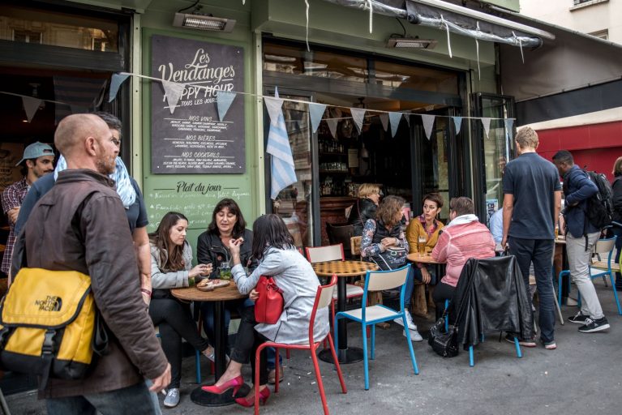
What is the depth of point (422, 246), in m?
5.25
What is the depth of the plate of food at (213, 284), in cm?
372.2
